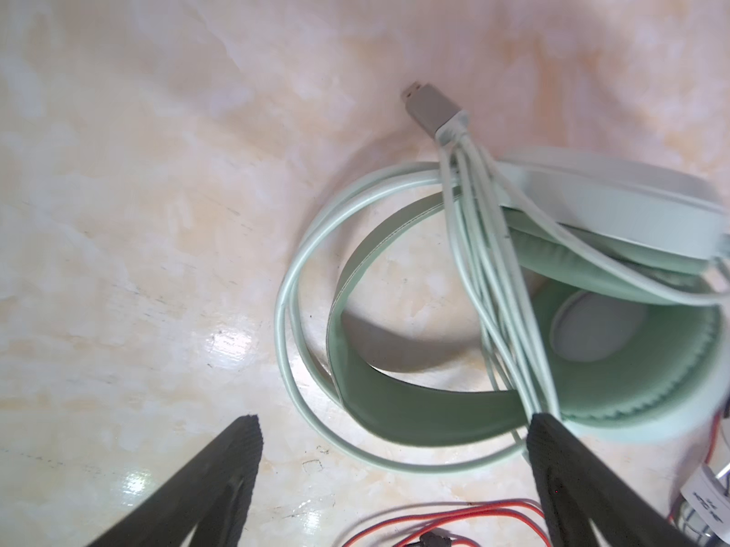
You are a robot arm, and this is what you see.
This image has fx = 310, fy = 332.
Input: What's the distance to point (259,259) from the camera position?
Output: Approximately 18.5cm.
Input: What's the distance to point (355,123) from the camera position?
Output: Approximately 16.7cm.
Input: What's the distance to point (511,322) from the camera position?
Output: Approximately 12.8cm.
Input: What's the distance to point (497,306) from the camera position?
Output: Approximately 13.2cm.
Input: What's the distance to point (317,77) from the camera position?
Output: Approximately 15.9cm.
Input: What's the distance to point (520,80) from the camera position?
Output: Approximately 16.8cm.
